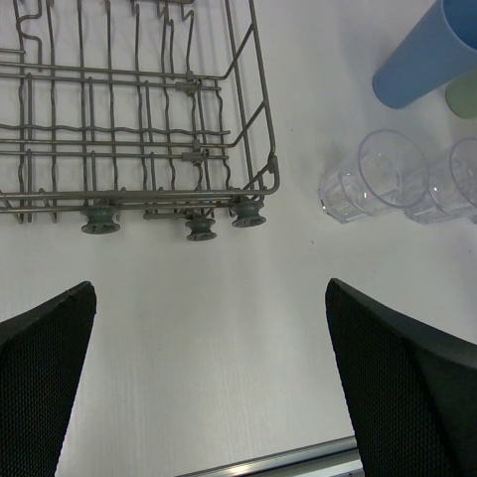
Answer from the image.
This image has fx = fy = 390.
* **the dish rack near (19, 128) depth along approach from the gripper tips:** 0.24 m
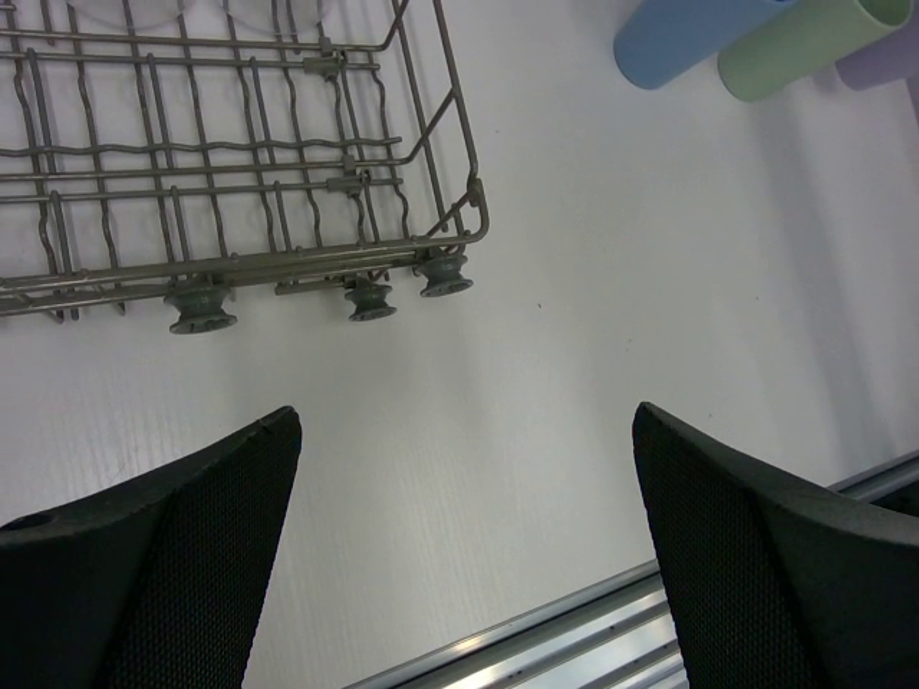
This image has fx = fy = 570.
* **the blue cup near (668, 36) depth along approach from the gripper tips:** 0.38 m
